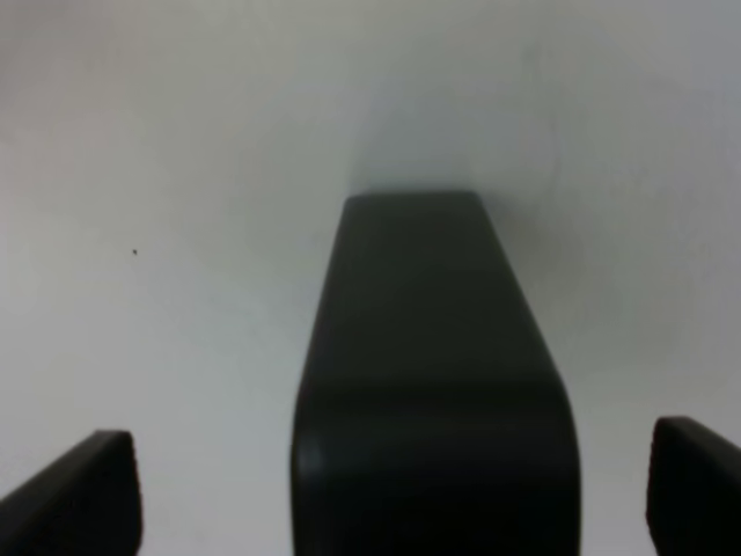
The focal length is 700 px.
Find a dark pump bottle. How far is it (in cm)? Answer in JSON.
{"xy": [434, 383], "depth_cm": 8.3}
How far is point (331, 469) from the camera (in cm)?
8.1
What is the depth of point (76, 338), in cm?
18.4
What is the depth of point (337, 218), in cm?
17.1
